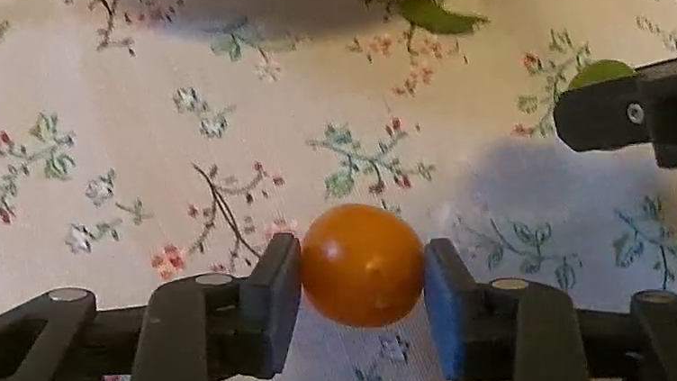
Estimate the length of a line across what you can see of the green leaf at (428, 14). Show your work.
Real span: about 3.1 cm
Edge pixels: (399, 4), (472, 30)
Span in the image = sqrt((472 - 399)^2 + (30 - 4)^2) = 77 px
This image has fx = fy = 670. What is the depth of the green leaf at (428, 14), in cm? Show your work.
Distance = focal length * real span / span in the image = 670 * 3.1 / 77 = 27.0 cm
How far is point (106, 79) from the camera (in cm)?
22.7
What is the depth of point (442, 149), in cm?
23.1
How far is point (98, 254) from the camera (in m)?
0.187
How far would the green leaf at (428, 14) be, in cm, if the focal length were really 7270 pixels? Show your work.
Distance = focal length * real span / span in the image = 7270 * 3.1 / 77 = 292.7 cm
